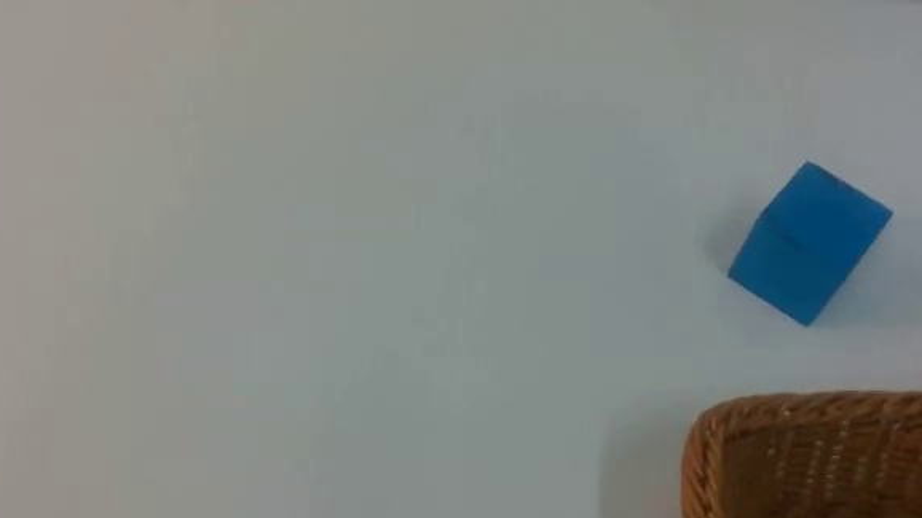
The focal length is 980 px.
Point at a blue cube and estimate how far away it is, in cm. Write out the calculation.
Pixel: (811, 244)
Opposite edges: (762, 210), (850, 273)
Size in the image = √((850 − 762)² + (273 − 210)²) = 108 px
Real size ≈ 5.0 cm
Depth = focal length × real size / size in the image = 980 × 5.0 / 108 = 45.4 cm
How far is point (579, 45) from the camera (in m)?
0.59
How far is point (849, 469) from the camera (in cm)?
41.9
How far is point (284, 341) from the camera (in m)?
0.47
